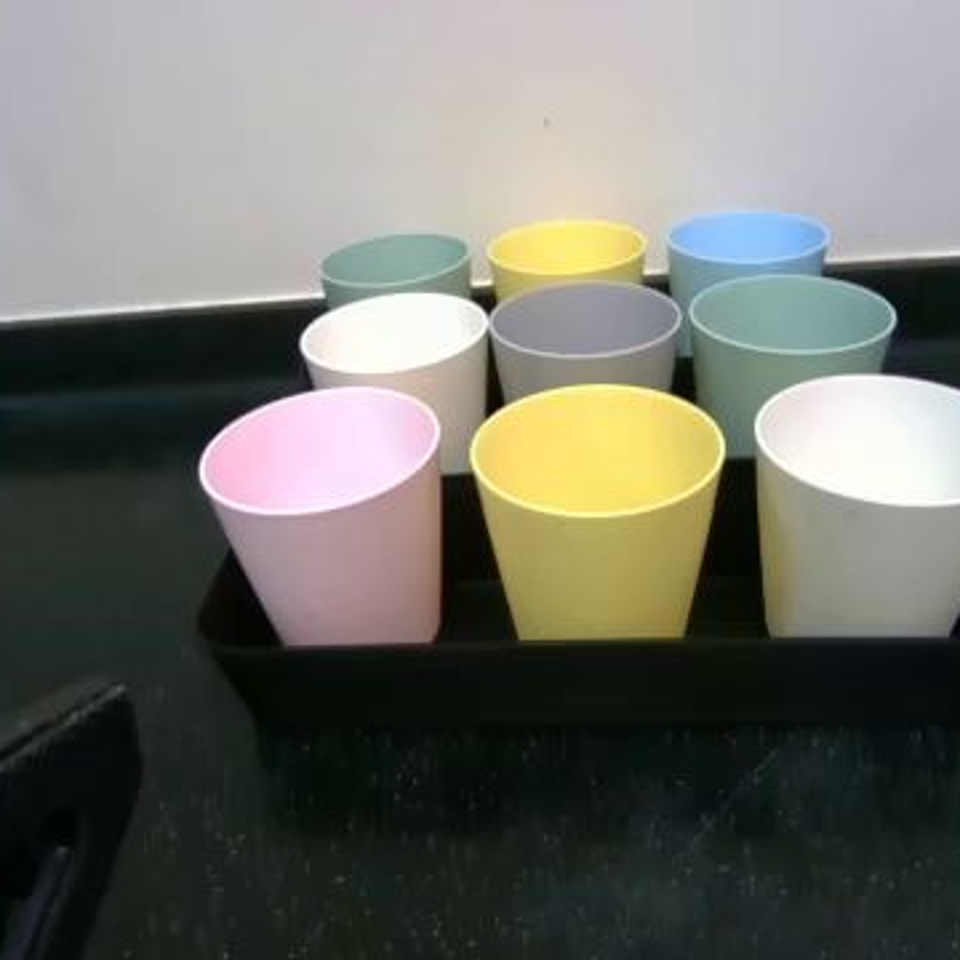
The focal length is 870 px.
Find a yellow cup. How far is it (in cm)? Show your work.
Location: (596, 457)
Endpoints: (598, 385), (598, 638)
Size in the image = 638 - 385 = 253 px
Physical size: about 8.7 cm
Depth = focal length * physical size / size in the image = 870 * 8.7 / 253 = 29.9 cm
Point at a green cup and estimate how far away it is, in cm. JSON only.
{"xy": [785, 318], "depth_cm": 37.7}
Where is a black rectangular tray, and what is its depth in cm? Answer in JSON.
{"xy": [726, 678], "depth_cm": 27.2}
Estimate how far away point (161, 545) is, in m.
0.400
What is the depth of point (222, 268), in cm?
52.8
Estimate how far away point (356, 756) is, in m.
0.286
